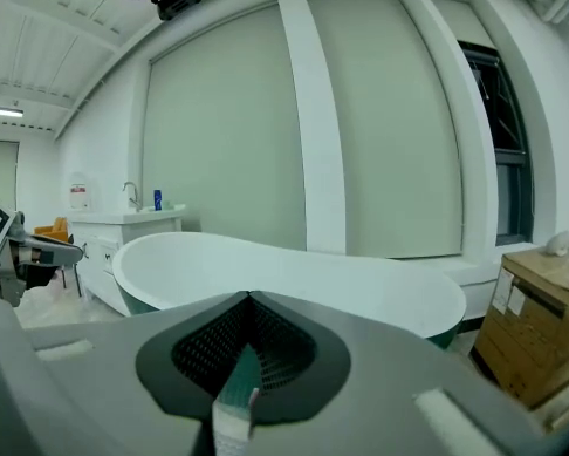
Operator: Verify: the spot at pixel (409, 179) has smaller depth from the camera than the spot at pixel (221, 233).
Robot: Yes.
Operator: What's the distance from my viewpoint to the spot at pixel (105, 291)? Give it in centimetres. Digits only.
Robot: 88
Operator: What's the straight distance from the spot at pixel (262, 229) over to the spot at pixel (409, 179)? Give it in centimetres. Digits only.
Robot: 96
Operator: How far from the camera would you say the spot at pixel (283, 162) is? Give it in centimetres. Digits only.
Robot: 109
Operator: depth of the spot at pixel (239, 101)
Give it in centimetres. Digits only.
Robot: 107
Operator: From where this photo was taken, how far away is the spot at pixel (309, 194)? Give it in centimetres. Digits only.
Robot: 95
Operator: what is distance of the spot at pixel (262, 229) to the camera
Give it in centimetres. Digits only.
Robot: 120
